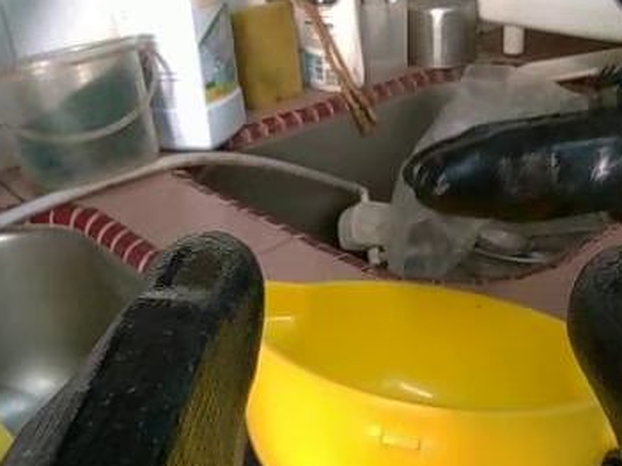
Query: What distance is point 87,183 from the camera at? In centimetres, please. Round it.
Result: About 52 centimetres from the camera.
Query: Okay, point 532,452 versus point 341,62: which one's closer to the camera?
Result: Point 532,452, I think.
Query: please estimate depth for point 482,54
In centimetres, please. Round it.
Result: 82 centimetres, roughly.
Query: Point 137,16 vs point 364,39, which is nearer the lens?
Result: The closer one is point 137,16.
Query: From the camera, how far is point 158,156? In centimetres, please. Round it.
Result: Roughly 59 centimetres.
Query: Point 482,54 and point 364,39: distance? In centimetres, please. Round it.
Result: Approximately 18 centimetres.
